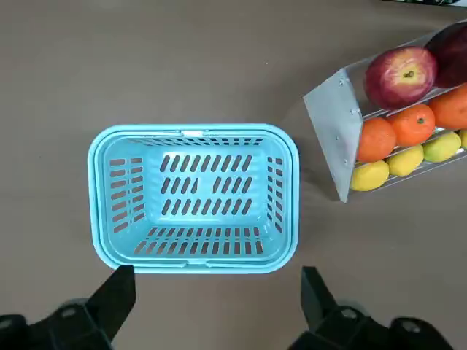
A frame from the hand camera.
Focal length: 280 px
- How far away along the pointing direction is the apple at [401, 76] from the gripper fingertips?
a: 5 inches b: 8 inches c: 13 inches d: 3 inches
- b: 8 inches
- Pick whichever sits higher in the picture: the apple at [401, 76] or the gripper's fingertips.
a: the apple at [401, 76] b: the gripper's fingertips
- a: the apple at [401, 76]
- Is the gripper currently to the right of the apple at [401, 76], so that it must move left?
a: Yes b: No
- b: No
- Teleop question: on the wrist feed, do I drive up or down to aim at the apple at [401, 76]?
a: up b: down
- a: up
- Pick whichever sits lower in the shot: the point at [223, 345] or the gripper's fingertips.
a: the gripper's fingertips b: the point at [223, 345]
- b: the point at [223, 345]
